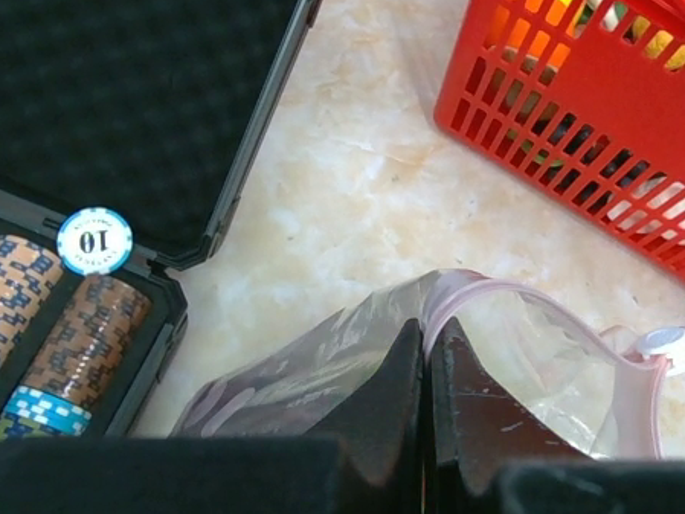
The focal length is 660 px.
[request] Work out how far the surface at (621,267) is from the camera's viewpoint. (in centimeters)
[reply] 53.5 centimeters
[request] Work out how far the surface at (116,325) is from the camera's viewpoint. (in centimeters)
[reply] 37.7 centimeters
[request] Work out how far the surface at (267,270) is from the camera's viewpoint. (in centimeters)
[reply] 47.6 centimeters
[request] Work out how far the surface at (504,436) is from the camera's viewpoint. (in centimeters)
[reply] 8.2 centimeters
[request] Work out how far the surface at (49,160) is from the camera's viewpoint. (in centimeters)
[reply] 41.4 centimeters
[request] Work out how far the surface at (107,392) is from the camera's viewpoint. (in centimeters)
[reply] 37.5 centimeters
